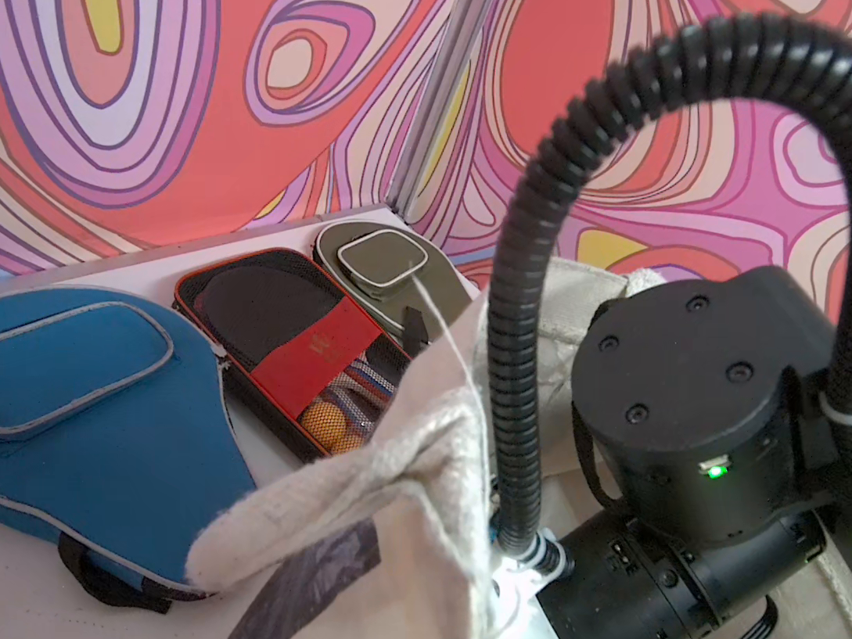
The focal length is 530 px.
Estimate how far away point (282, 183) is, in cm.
68.7
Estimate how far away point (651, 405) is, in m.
0.144
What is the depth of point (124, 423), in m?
0.395
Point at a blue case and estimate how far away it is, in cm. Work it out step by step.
Pixel: (51, 405)
Edges: (15, 528), (169, 310)
Apparent size = sqrt((169 - 15)**2 + (528 - 310)**2) = 267 px
Real size ~ 19.8 cm
Distance from the camera = focal length * real size / apparent size = 530 * 19.8 / 267 = 39.3 cm
